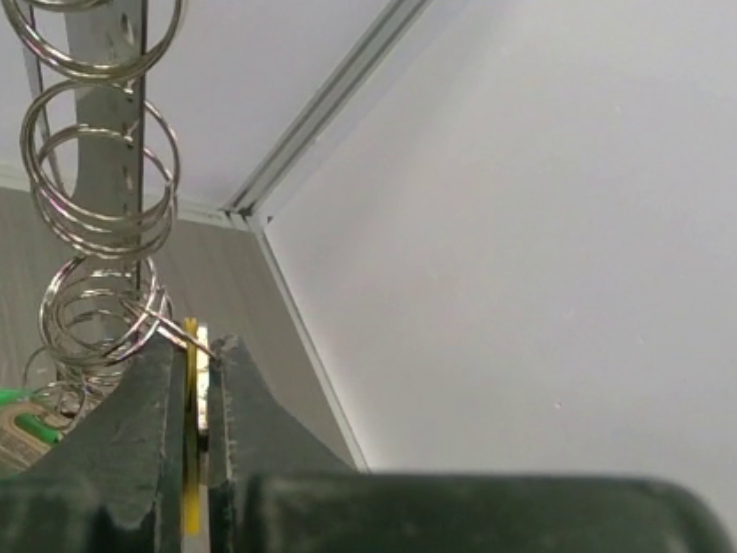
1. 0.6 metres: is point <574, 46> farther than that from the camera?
yes
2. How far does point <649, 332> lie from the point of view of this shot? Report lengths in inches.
29.6 inches
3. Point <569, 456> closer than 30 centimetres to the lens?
no
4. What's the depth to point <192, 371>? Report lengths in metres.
0.116 metres
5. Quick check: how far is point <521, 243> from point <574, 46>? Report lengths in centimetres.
20.7 centimetres
